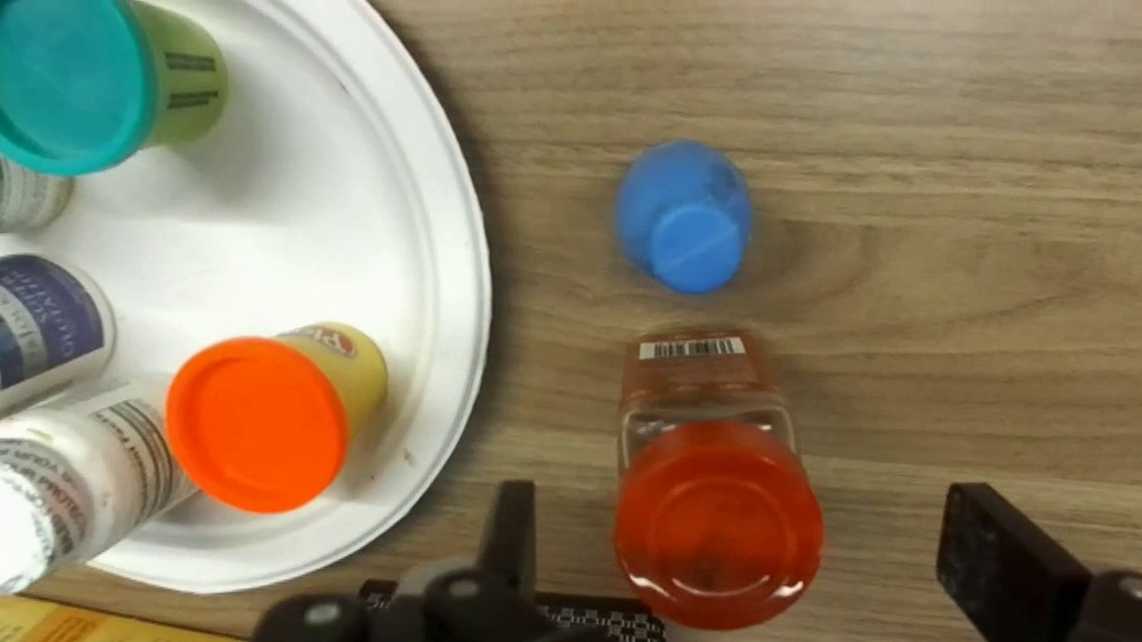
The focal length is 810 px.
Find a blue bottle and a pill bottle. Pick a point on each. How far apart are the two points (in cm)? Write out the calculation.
Blue bottle: at (681, 206), depth ≈ 14.6 cm
Pill bottle: at (48, 487), depth ≈ 20.9 cm
Difference across the image ≈ 16.6 cm
Depth difference = 20.9 − 14.6 = 6.3 cm
Total distance = √(difference across the image² + depth difference²) = √(16.6² + 6.3²) = 17.8 cm
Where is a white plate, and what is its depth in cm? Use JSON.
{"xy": [269, 230], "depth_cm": 26.4}
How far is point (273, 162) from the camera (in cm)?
25.7
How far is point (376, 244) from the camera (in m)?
0.262
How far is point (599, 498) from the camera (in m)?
0.286
